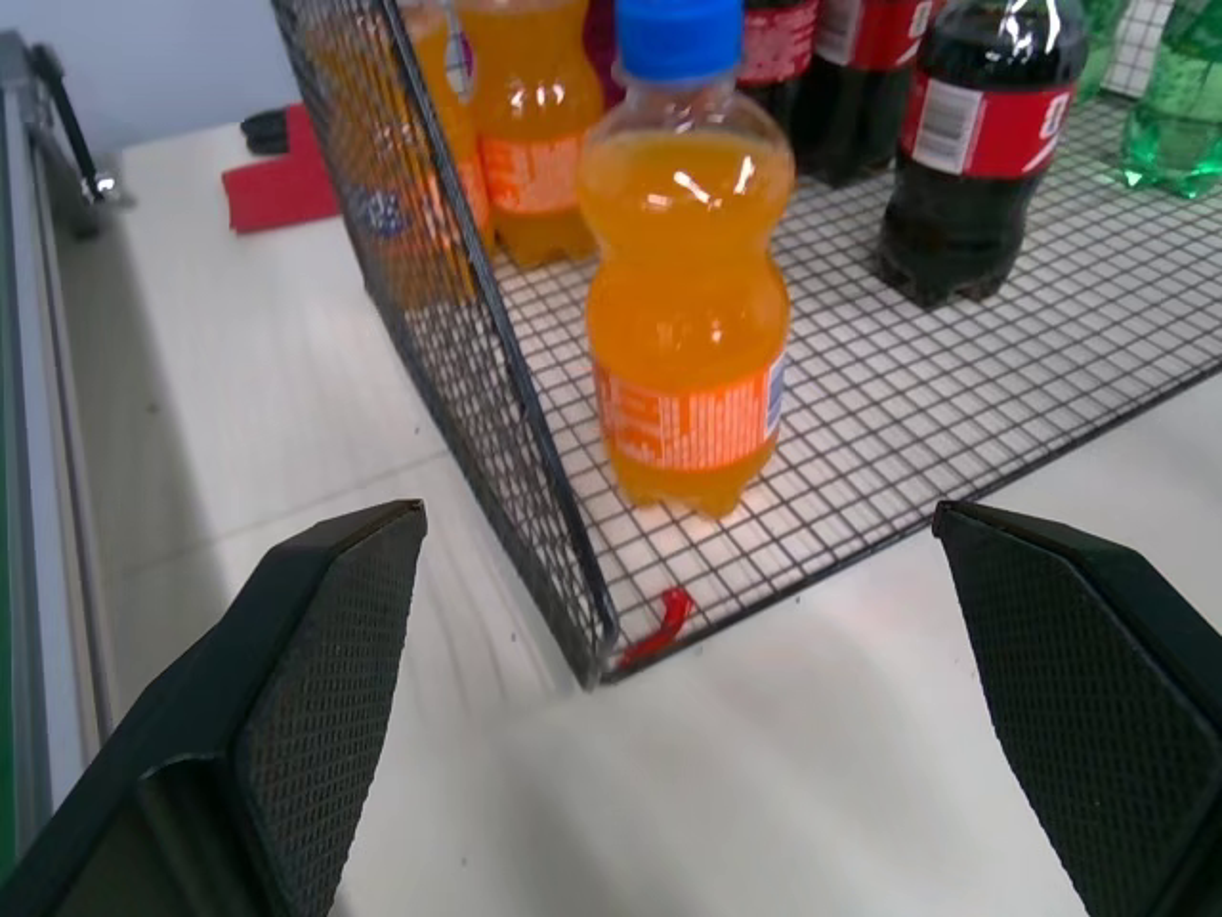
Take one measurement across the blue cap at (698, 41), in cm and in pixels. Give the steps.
Real size ≈ 2.8 cm
Opposite edges: (619, 41), (741, 41)
Size in pixels = 741 - 619 = 122 px
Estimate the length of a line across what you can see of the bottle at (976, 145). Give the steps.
Real size ≈ 5.7 cm
Opposite edges: (906, 121), (1045, 169)
Size in pixels = √((1045 - 906)² + (169 - 121)²) = 147 px
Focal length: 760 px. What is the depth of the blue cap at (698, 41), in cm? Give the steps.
Depth = focal length × real size / size in pixels = 760 × 2.8 / 122 = 17.4 cm
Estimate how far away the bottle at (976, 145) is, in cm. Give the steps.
Depth = focal length × real size / size in pixels = 760 × 5.7 / 147 = 29.5 cm
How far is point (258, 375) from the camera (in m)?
0.339
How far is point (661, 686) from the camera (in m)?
0.225
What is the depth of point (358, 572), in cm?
8.0
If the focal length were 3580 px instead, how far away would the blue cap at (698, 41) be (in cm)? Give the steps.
Depth = focal length × real size / size in pixels = 3580 × 2.8 / 122 = 82.2 cm
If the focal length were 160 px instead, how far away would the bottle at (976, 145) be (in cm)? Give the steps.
Depth = focal length × real size / size in pixels = 160 × 5.7 / 147 = 6.2 cm
